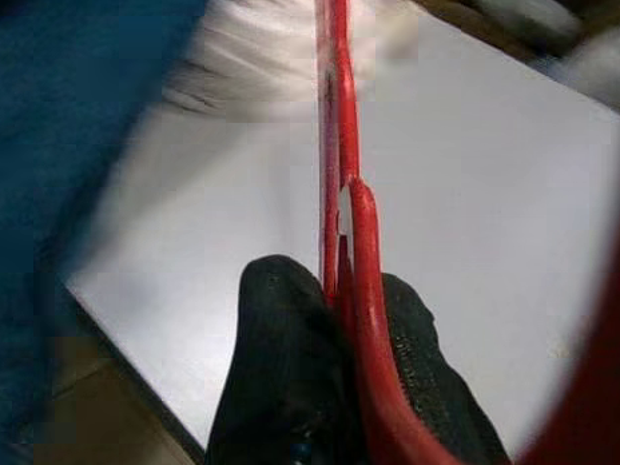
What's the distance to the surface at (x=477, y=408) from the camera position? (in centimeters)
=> 6.4 cm
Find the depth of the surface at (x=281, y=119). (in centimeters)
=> 42.3 cm
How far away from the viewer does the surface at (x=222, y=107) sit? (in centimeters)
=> 41.2 cm
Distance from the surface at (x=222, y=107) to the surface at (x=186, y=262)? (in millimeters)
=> 167 mm
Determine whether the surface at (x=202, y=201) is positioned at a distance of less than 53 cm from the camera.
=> yep
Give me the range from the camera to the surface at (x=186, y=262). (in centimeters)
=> 28.7 cm
